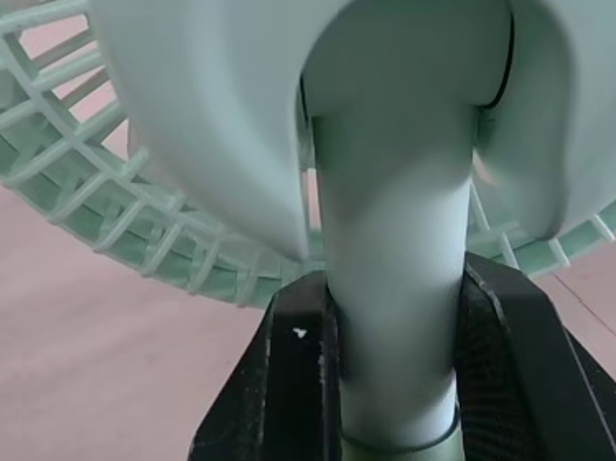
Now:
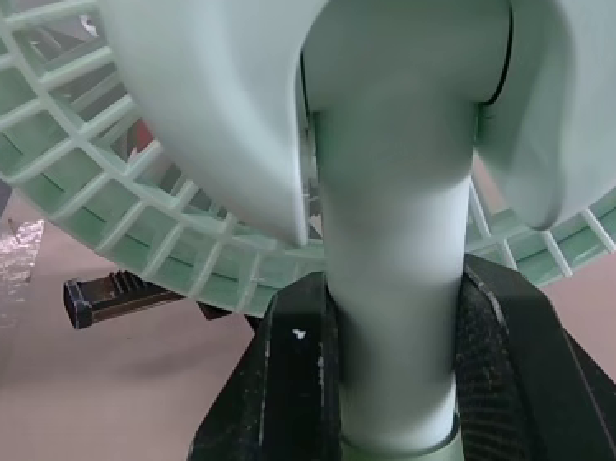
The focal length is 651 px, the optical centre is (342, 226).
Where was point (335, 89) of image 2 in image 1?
moved
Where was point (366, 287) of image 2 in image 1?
moved
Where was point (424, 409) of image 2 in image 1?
moved
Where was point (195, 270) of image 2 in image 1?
moved
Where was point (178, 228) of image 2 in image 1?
moved
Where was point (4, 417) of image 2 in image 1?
out of view
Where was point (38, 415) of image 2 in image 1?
out of view
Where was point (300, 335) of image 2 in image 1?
on the gripper
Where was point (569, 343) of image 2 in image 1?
on the gripper
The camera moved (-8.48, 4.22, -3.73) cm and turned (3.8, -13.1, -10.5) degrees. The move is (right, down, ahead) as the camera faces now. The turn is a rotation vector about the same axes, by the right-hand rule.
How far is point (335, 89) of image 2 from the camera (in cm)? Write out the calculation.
In image 1: it moved, so can't triangulate
Depth ≈ 6.3 cm
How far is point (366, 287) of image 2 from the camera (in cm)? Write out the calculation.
In image 1: it moved, so can't triangulate
Depth ≈ 8.0 cm
